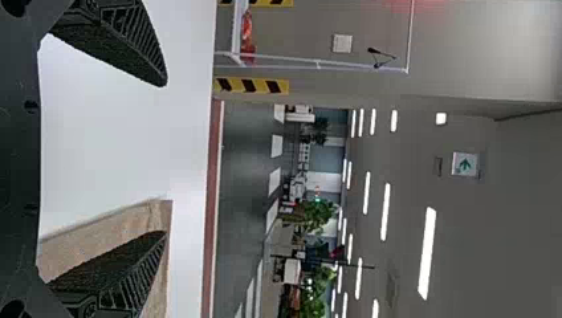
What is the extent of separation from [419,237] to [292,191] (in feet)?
18.878

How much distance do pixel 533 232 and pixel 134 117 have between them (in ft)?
9.193

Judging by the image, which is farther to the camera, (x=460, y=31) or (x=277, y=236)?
(x=277, y=236)

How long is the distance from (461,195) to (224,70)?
2877 mm

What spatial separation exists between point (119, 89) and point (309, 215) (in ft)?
31.223

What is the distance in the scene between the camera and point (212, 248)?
316.0 centimetres

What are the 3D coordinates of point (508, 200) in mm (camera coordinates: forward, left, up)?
(2429, -1942, -368)

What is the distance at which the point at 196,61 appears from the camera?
52.6 cm

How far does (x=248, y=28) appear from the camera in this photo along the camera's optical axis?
193.4 centimetres

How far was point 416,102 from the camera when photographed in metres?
2.294

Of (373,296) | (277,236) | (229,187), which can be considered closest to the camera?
(229,187)

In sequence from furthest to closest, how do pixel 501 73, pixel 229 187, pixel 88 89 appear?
pixel 229 187, pixel 501 73, pixel 88 89

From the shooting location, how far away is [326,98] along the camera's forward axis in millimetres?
2337

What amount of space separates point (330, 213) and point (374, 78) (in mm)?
8177

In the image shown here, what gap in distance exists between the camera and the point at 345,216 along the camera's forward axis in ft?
37.769

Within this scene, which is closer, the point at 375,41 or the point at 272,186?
the point at 375,41

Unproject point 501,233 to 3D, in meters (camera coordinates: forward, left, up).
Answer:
(2.484, -1.928, -0.666)

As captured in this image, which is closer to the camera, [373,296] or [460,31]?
[460,31]

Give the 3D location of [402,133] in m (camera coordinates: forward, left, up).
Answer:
(5.735, -2.425, 0.494)

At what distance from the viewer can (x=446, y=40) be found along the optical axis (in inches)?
77.58

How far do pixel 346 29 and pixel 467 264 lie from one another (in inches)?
105.99

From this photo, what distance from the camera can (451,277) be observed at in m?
3.274

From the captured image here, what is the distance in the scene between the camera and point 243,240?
4595 millimetres
